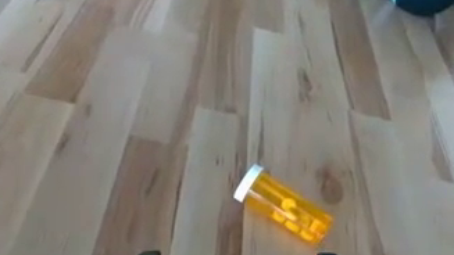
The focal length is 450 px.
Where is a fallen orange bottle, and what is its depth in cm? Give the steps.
Location: (286, 209)
Opposite edges: (241, 178), (328, 231)
Apparent span = √((328 − 241)² + (231 − 178)²) = 102 px
True span ≈ 6.6 cm
Distance from the camera = focal length × true span ÷ apparent span = 450 × 6.6 ÷ 102 = 29.1 cm
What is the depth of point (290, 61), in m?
0.43
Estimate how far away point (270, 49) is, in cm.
44.1
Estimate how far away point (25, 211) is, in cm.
27.0
